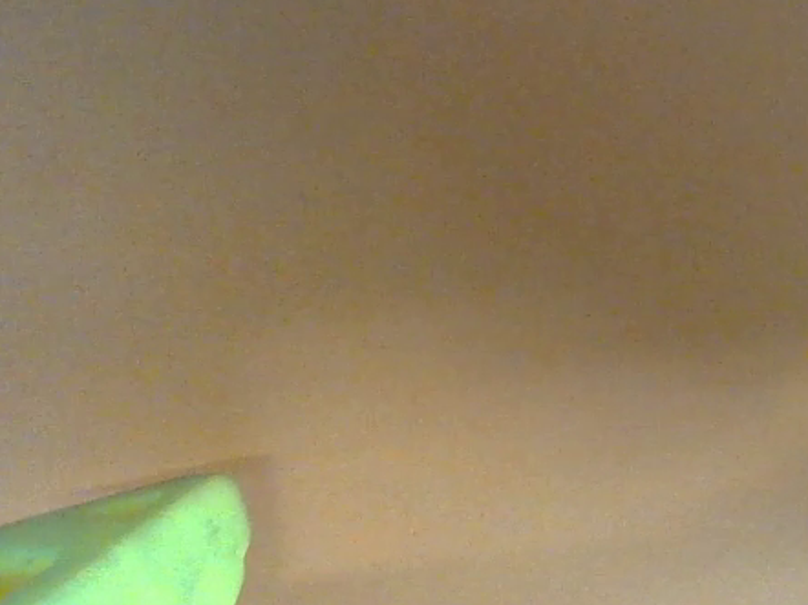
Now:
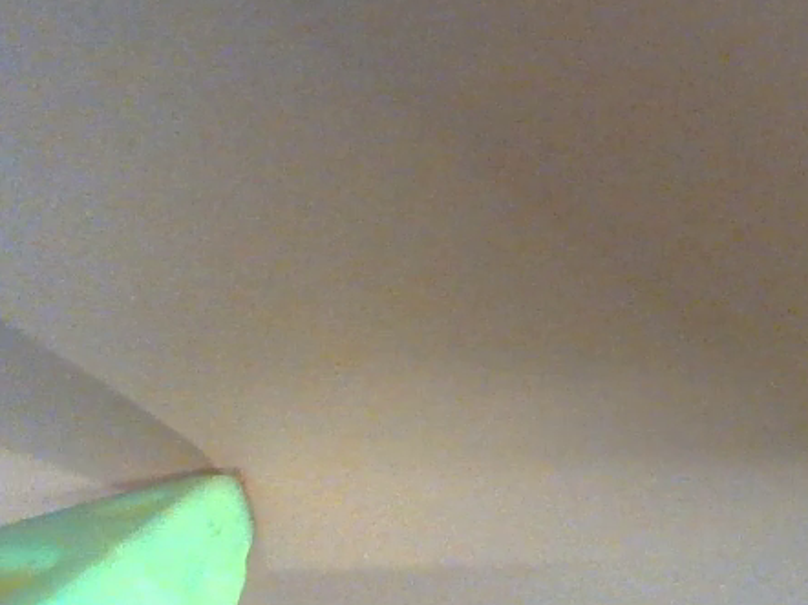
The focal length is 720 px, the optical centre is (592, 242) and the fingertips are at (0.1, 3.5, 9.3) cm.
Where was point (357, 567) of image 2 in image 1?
[348, 565]
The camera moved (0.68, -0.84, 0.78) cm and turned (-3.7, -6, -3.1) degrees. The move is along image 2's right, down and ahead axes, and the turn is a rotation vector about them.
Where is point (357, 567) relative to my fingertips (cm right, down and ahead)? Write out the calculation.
Match in image 1: (348, 565)
Lens distortion: small
Without the rotation = (348, 565) rotated by (3.7, 6, 3.1) degrees = (420, 491)
Parallax in y = 491 - 567 = -76 px
Pixels from centre = 491 - 242 = 249 px
Depth = (focal length * move down - pixels from centre * move ahead) / parallax = (720 * (-0.84) - 249 * 0.78) / (-76) = (-604.8 - 194.22) / (-76) = -799.02 / (-76) = 10.5 cm
Right of the camera = (x - centre x) * depth / focal length = (357 - 592) * 10.5 / 720 = -3.4 cm
Down from the camera = (y - centre y) * depth / focal length = (567 - 242) * 10.5 / 720 = 4.7 cm
Offset = (right, down, depth) - fingertips = (-3.4, 4.7, 10.5) - (0.1, 3.5, 9.3) = (-3.5, 1.2, 1.2) cm
Would closing now pinch that exact spot? maybe
